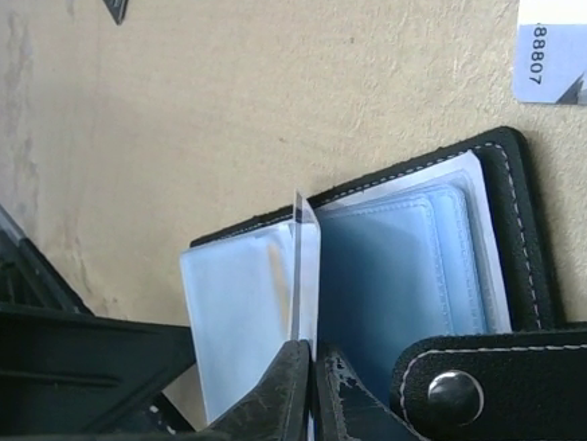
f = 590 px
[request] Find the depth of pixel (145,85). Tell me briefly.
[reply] 274 mm from the camera.
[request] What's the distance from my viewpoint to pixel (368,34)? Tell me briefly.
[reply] Close to 155 mm.
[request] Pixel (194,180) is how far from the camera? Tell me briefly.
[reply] About 242 mm from the camera.
